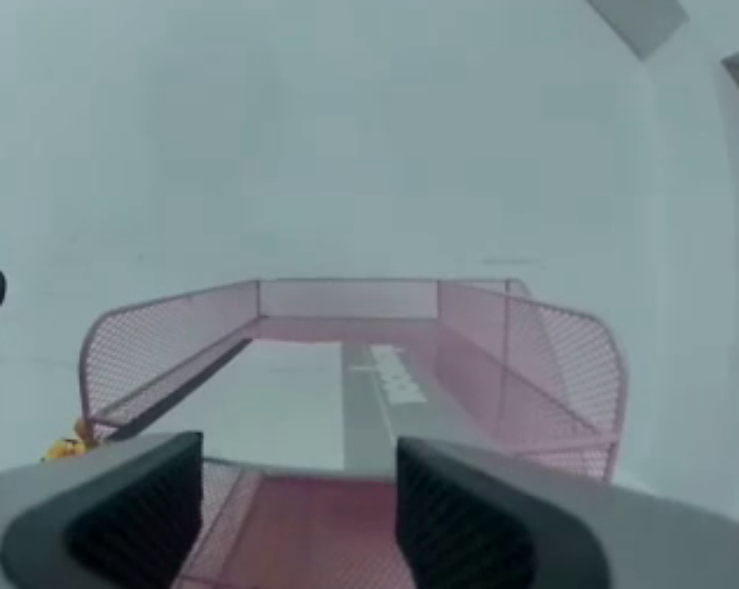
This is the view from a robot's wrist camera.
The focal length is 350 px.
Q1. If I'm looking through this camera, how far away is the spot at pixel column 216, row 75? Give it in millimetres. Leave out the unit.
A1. 429

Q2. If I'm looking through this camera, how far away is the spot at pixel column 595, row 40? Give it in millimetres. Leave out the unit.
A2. 520

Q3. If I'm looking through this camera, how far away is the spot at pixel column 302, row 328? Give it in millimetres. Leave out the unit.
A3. 416

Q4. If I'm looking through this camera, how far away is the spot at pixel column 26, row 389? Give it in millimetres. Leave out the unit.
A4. 418

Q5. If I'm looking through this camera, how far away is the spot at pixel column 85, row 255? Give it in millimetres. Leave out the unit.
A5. 421

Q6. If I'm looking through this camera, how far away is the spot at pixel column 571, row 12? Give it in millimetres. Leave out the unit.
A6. 509

